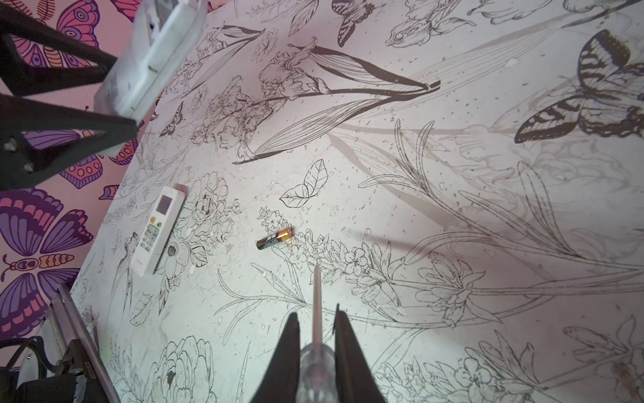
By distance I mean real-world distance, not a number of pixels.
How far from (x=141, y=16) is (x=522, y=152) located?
285mm

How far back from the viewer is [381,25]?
0.27 m

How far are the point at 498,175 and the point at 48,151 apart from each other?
31.6 cm

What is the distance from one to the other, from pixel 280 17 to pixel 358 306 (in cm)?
44.1

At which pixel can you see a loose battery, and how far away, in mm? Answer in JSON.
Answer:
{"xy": [275, 238], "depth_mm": 239}

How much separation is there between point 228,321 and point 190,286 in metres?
0.09

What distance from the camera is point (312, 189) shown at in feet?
0.81

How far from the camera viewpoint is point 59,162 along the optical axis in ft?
0.51

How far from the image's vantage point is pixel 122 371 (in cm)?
31.8

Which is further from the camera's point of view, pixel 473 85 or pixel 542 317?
pixel 473 85

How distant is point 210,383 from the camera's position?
238 millimetres

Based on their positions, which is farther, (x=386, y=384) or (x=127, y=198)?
(x=127, y=198)

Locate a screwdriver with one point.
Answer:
(316,289)

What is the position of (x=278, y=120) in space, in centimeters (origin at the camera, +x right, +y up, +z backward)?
(-5.2, 9.7, -31.3)

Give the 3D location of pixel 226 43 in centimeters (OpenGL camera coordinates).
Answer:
(-18.8, 29.9, -47.5)

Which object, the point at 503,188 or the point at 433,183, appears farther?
the point at 433,183

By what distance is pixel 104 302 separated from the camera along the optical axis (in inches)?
15.92

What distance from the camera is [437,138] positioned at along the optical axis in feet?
0.64

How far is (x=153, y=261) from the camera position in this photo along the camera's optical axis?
346mm
